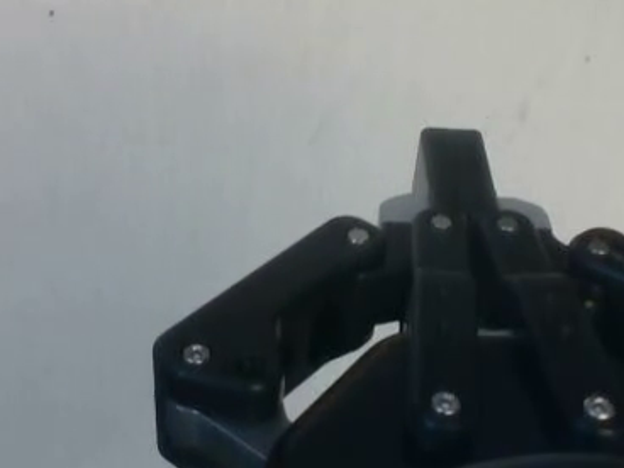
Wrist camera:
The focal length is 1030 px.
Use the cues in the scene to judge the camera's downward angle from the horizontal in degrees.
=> 66
